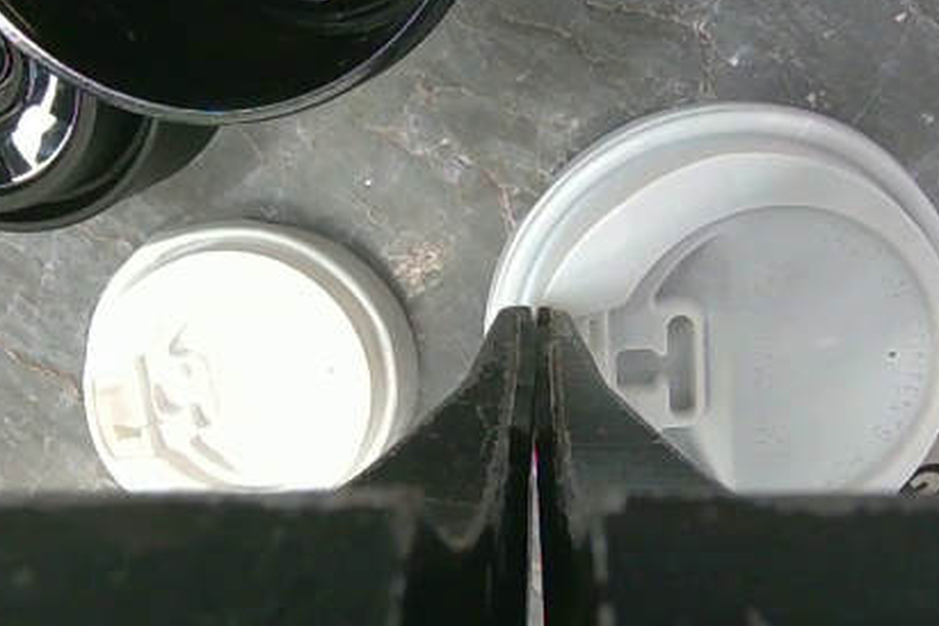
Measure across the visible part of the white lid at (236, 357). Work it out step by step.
Real span ~ 9.0 cm
Edge pixels: (87, 357), (414, 357)
Span in pixels = 414 - 87 = 327 px
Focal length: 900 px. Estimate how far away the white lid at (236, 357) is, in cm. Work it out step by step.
Distance = focal length * real span / span in pixels = 900 * 9.0 / 327 = 24.8 cm
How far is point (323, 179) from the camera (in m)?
0.258
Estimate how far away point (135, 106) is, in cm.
14.1
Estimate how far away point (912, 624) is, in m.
0.031
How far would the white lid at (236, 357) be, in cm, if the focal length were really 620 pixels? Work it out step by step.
Distance = focal length * real span / span in pixels = 620 * 9.0 / 327 = 17.1 cm
